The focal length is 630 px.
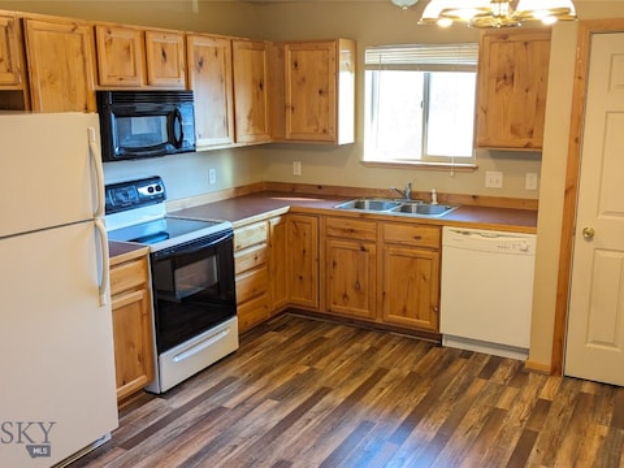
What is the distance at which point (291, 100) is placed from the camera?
4836 mm

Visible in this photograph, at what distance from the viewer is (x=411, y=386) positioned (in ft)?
12.1

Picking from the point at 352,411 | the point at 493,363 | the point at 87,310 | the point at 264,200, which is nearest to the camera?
the point at 87,310

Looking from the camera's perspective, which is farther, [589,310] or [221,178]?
[221,178]

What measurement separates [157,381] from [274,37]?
9.67ft

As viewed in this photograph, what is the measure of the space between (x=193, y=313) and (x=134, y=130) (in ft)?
3.65

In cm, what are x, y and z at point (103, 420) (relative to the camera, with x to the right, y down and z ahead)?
(-100, 89, 304)

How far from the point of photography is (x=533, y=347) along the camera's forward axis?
12.7 feet

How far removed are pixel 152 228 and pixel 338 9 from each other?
224cm

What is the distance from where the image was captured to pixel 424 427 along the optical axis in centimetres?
323

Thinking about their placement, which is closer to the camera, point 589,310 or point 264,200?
point 589,310

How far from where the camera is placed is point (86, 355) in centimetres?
290

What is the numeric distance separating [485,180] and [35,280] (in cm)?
310

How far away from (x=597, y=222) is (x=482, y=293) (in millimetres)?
818

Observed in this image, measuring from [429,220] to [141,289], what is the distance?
1.87 meters

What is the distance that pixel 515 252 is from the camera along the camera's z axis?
3.84 metres

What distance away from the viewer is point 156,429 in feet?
10.6

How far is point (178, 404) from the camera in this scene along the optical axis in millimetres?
3474

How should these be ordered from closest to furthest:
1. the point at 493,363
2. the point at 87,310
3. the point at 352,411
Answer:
the point at 87,310
the point at 352,411
the point at 493,363

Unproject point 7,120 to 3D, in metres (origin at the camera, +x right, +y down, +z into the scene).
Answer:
(-1.17, -0.44, 2.43)

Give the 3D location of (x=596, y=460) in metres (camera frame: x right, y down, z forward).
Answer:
(1.31, 1.04, 2.92)

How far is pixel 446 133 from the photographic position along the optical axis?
4.69 meters

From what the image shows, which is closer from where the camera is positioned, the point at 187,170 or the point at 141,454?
the point at 141,454
